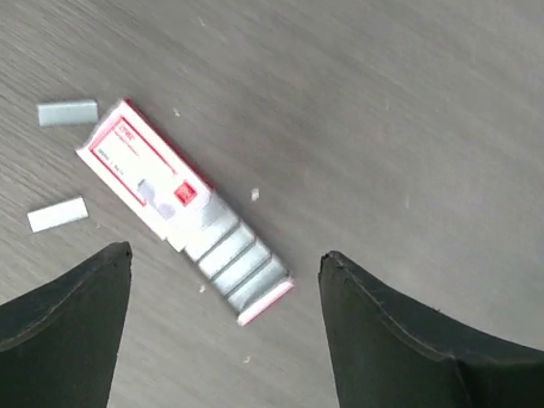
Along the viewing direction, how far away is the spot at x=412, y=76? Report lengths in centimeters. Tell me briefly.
The camera is 24.9 centimetres from the spot at x=412, y=76.

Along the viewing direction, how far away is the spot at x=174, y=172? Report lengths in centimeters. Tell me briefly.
The camera is 24.5 centimetres from the spot at x=174, y=172.

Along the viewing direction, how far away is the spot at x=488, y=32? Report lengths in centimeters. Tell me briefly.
The camera is 24.5 centimetres from the spot at x=488, y=32.

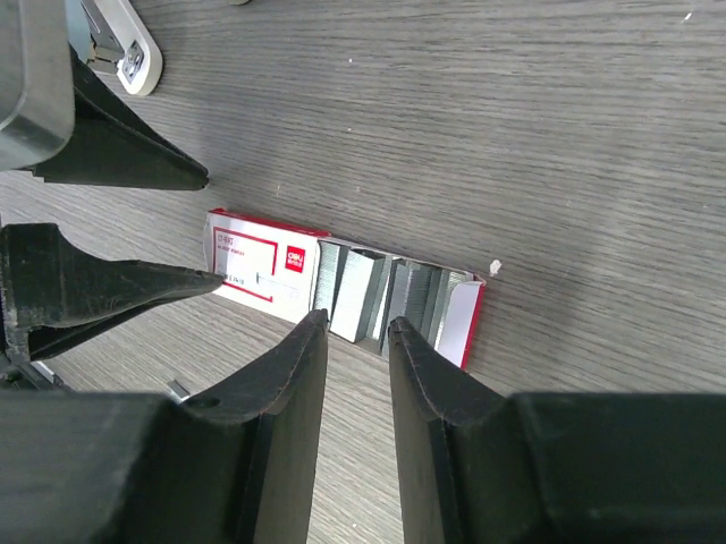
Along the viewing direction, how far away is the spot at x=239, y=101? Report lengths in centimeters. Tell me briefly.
The camera is 20.5 centimetres from the spot at x=239, y=101.

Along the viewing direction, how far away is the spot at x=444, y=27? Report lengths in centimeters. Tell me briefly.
The camera is 14.9 centimetres from the spot at x=444, y=27.

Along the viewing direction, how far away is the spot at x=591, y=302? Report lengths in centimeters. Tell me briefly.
The camera is 13.5 centimetres from the spot at x=591, y=302.

